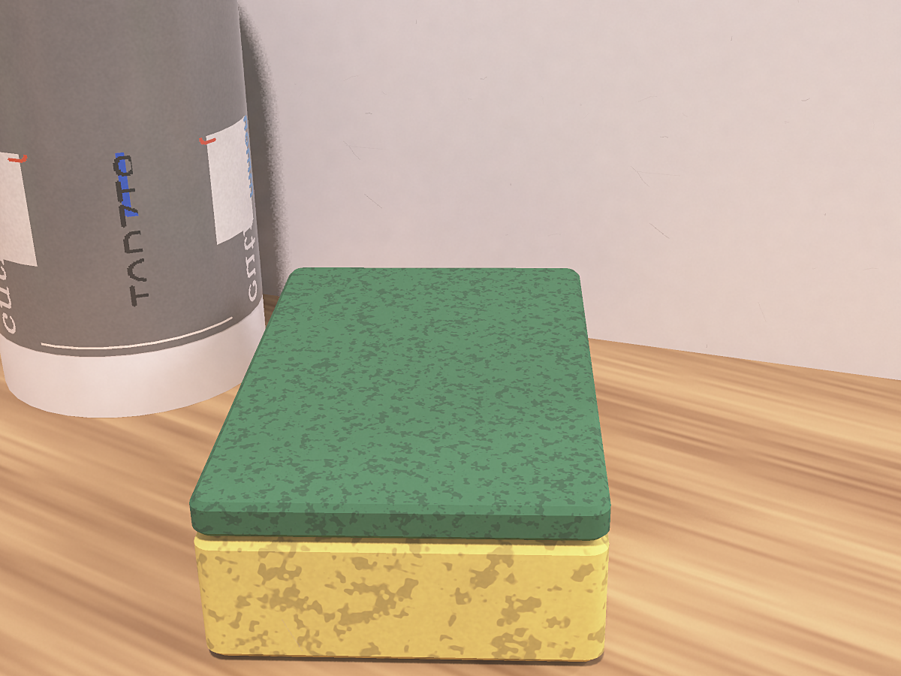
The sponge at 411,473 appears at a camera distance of 188 millimetres.
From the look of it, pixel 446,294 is 254 millimetres from the camera.
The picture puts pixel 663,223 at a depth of 284 millimetres.
